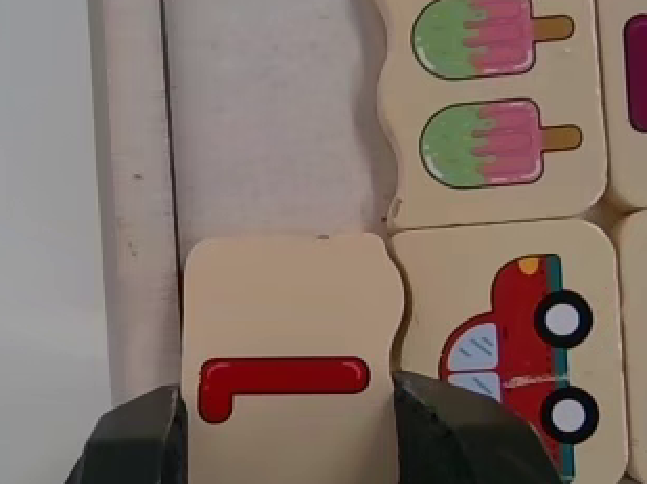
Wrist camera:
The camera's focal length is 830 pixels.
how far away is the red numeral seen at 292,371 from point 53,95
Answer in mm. 51 millimetres.
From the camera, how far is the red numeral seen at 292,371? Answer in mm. 99 millimetres.
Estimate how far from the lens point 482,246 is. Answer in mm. 112 millimetres.
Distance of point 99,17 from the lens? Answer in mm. 114 millimetres.
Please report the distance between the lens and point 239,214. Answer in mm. 112 millimetres.
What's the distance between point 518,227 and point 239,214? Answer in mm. 36 millimetres.
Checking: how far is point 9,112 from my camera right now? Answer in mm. 113 millimetres.
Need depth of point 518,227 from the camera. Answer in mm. 112 millimetres.
